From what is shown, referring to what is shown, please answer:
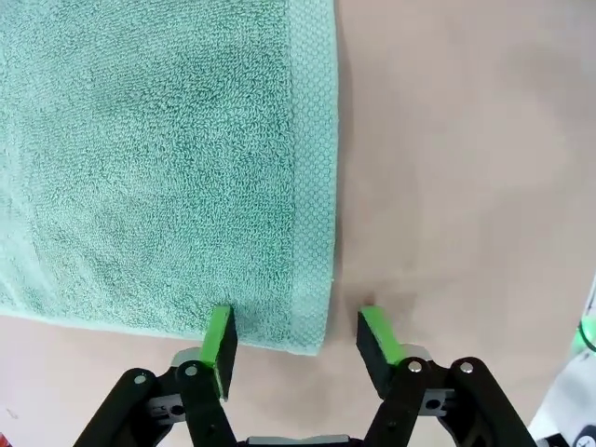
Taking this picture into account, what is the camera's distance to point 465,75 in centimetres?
11.0

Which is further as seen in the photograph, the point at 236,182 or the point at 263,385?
the point at 263,385

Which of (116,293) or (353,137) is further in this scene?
(116,293)

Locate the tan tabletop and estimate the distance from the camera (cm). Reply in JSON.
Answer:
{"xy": [466, 139], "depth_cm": 11.9}

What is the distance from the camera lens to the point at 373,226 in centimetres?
13.4

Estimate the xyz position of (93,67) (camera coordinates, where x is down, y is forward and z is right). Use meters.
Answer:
(-0.071, 0.118, -0.089)

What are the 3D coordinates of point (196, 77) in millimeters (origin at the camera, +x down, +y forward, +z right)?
(-59, 118, -39)

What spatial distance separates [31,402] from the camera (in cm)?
21.4

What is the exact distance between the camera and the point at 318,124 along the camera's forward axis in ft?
0.400

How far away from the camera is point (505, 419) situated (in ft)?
0.227

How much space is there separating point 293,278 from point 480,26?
0.434 feet

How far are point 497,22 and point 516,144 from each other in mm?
52

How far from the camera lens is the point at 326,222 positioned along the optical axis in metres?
0.134

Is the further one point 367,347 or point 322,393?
point 322,393

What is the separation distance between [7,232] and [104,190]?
0.294 feet

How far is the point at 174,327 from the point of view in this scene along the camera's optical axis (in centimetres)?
15.9

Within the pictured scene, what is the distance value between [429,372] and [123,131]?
0.149 metres

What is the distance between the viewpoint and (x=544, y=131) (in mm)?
113
